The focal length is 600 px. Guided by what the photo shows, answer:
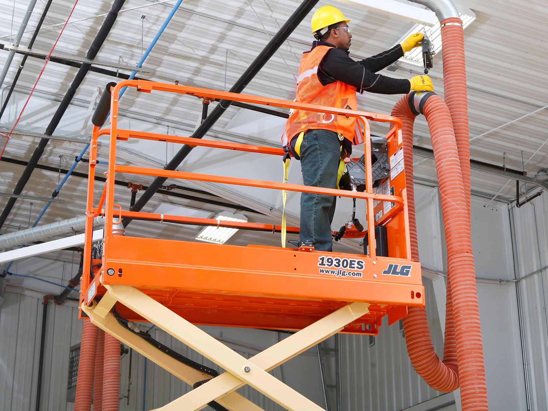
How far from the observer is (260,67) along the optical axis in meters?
10.4

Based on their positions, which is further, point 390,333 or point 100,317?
point 390,333

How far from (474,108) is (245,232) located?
335 inches

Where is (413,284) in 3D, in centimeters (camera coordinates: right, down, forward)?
(124, 70, 534)

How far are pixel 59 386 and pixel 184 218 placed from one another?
47.1ft

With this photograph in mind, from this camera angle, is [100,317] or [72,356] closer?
[100,317]

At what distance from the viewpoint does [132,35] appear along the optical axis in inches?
440

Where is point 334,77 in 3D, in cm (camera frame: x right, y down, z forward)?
(59, -125, 589)

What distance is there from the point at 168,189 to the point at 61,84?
3649 millimetres

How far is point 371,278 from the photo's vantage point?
5.25m

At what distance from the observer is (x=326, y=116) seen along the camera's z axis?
19.1 feet

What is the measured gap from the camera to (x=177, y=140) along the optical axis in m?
6.38

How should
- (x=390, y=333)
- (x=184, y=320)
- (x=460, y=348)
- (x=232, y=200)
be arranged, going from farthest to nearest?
(x=390, y=333), (x=232, y=200), (x=460, y=348), (x=184, y=320)

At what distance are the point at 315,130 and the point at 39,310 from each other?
16551 millimetres

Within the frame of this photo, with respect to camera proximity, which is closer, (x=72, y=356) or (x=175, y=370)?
(x=175, y=370)

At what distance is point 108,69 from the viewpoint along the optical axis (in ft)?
39.1

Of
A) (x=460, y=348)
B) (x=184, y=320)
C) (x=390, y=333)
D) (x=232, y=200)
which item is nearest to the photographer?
(x=184, y=320)

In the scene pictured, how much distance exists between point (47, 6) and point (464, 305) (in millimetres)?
7954

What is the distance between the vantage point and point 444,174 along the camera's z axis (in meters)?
6.27

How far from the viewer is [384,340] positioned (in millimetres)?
18188

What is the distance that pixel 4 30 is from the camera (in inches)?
438

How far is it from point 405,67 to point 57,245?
6.99 meters

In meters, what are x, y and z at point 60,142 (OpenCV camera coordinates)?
(-4.85, -1.43, 13.66)
